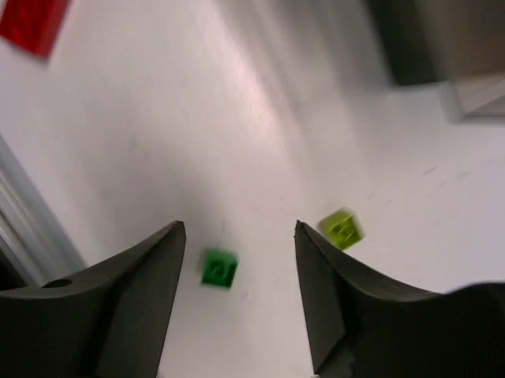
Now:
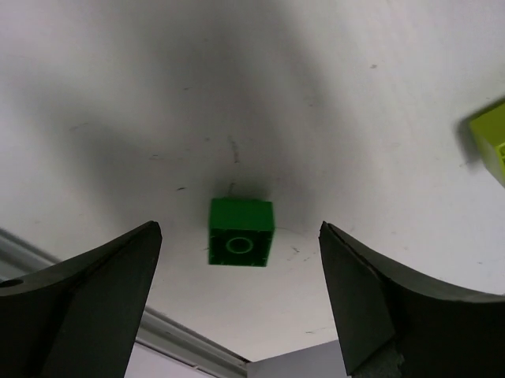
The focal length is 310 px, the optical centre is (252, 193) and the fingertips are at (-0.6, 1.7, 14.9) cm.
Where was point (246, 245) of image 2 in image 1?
[223, 272]
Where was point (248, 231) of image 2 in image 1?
[225, 263]
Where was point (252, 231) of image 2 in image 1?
[227, 263]
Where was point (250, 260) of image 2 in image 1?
[223, 283]
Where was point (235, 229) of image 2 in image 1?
[220, 260]
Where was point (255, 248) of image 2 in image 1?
[227, 274]
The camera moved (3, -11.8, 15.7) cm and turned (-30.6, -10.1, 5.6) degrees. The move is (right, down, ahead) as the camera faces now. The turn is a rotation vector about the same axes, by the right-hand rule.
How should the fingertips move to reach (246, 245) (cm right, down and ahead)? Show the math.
Match in image 1: (223, 272)
Lens distortion: small
Corrected for the turn = (223, 272) rotated by (30.6, 10.1, -5.6) degrees = (279, 102)
Parallax in y = 102 - 245 = -143 px
Pixels from centre = 102 - 193 = -91 px
Depth = (focal length * move down - pixels from centre * move ahead) / parallax = (310 * (-11.8) - (-91) * 15.7) / (-143) = (-3658 - (-1428.7)) / (-143) = -2229.3 / (-143) = 15.6 cm
Right of the camera = (x - centre x) * depth / focal length = (246 - 252) * 15.6 / 310 = -0.3 cm
Down from the camera = (y - centre y) * depth / focal length = (245 - 193) * 15.6 / 310 = 2.6 cm
Offset = (right, down, depth) - fingertips = (-0.3, 2.6, 15.6) - (-0.6, 1.7, 14.9) = (0.3, 0.9, 0.7) cm
Between the fingers? maybe
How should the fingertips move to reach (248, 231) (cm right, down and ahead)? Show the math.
Match in image 1: (225, 263)
Lens distortion: small
Corrected for the turn = (225, 263) rotated by (30.6, 10.1, -5.6) degrees = (280, 92)
Parallax in y = 92 - 231 = -139 px
Pixels from centre = 92 - 193 = -101 px
Depth = (focal length * move down - pixels from centre * move ahead) / parallax = (310 * (-11.8) - (-101) * 15.7) / (-139) = (-3658 - (-1585.7)) / (-139) = -2072.3 / (-139) = 14.9 cm
Right of the camera = (x - centre x) * depth / focal length = (248 - 252) * 14.9 / 310 = -0.2 cm
Down from the camera = (y - centre y) * depth / focal length = (231 - 193) * 14.9 / 310 = 1.8 cm
Offset = (right, down, depth) - fingertips = (-0.2, 1.8, 14.9) - (-0.6, 1.7, 14.9) = (0.4, 0.1, 0.0) cm
Between the fingers? yes
